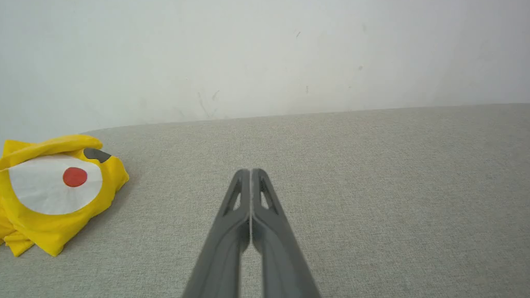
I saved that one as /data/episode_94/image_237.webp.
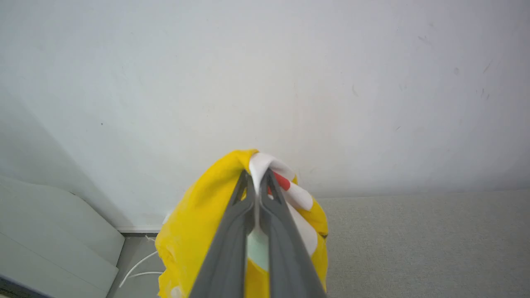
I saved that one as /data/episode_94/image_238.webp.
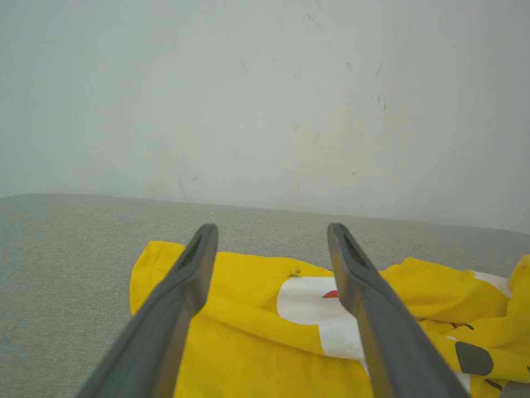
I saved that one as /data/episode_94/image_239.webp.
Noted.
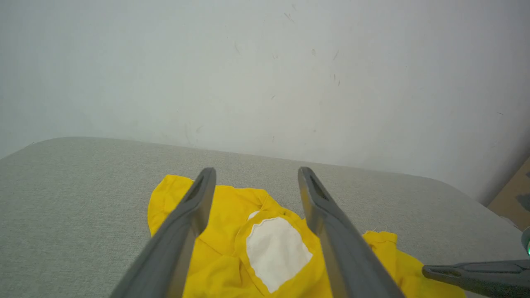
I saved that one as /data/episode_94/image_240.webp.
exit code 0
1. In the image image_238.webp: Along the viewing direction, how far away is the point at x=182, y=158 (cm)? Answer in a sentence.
Seen from the camera, the point at x=182, y=158 lies at a depth of 60.0 cm.
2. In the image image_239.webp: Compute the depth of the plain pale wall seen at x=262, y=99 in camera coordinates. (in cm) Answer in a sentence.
The camera's distance to the plain pale wall seen at x=262, y=99 comes out to 54.3 cm.
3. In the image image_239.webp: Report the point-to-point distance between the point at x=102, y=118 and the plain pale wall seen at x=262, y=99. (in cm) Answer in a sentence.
The 3D distance between the point at x=102, y=118 and the plain pale wall seen at x=262, y=99 comes to 31.4 cm.
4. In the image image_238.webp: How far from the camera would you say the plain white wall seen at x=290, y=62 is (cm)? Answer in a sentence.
From where the picture was taken, the plain white wall seen at x=290, y=62 is about 41.7 cm away.
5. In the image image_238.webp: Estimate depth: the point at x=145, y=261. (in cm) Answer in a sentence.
The estimated depth of the point at x=145, y=261 from the camera is 80.5 cm.
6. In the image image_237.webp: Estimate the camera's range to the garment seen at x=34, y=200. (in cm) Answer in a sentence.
Along the camera's viewing axis, the garment seen at x=34, y=200 is 22.5 cm out.
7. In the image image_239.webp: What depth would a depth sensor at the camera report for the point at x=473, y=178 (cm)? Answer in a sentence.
The point at x=473, y=178 sits 64.9 cm from the camera.
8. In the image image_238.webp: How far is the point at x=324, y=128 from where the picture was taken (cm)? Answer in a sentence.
Seen from the camera, the point at x=324, y=128 lies at a depth of 50.0 cm.
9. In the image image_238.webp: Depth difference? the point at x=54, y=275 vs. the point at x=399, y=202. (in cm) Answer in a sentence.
From the camera, the point at x=54, y=275 is more distant than the point at x=399, y=202 by 9.3 cm.
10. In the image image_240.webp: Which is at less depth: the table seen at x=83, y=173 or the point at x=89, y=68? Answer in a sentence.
Checking the table seen at x=83, y=173 against the point at x=89, y=68, the one with less depth is the table seen at x=83, y=173.
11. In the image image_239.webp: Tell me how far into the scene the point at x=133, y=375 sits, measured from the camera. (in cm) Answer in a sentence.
Along the camera's viewing axis, the point at x=133, y=375 is 5.4 cm out.
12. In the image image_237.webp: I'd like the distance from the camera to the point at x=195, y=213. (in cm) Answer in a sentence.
The camera's distance to the point at x=195, y=213 comes out to 28.2 cm.
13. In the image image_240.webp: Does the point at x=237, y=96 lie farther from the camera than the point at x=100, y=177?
Yes
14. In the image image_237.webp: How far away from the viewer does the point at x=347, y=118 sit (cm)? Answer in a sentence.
The z-distance from the camera to the point at x=347, y=118 is 47.7 cm.
